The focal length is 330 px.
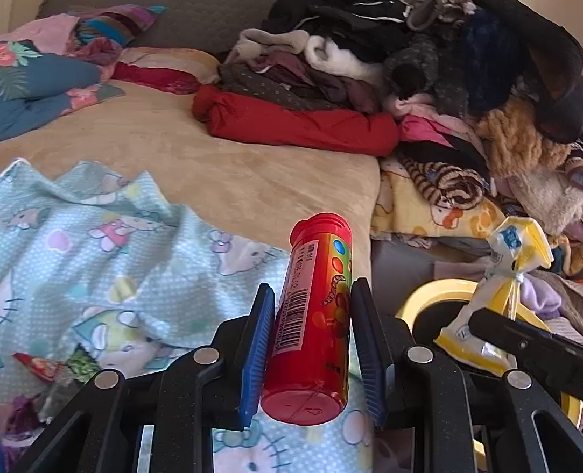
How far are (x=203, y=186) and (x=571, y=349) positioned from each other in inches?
20.92

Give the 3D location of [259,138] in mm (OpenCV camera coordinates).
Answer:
(-75, -225, 741)

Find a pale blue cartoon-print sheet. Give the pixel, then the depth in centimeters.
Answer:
(66,260), 30.5 centimeters

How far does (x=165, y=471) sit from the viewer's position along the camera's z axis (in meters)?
0.047

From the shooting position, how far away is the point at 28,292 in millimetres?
247

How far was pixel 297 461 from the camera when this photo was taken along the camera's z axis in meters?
0.210

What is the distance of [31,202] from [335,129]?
683 millimetres

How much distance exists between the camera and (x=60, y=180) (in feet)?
1.460

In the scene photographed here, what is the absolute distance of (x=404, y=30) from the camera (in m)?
0.801

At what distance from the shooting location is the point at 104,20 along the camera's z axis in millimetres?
1076

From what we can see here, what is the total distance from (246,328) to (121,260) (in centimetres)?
28.4

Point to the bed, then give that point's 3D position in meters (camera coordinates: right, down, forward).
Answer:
(211,174), at (-0.144, -0.109, 0.576)

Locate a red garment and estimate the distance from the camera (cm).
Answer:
(303, 125), 76.8 cm

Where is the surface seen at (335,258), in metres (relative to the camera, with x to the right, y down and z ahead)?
(0.017, 0.009, 0.133)

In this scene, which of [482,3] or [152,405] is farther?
[482,3]

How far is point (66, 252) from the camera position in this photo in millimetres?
313

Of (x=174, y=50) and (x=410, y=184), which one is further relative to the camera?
(x=174, y=50)

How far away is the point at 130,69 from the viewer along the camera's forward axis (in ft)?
3.481

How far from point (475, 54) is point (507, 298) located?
80.3 cm

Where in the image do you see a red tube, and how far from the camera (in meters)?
(314, 319), 0.107 meters

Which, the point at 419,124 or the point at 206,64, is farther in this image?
the point at 206,64
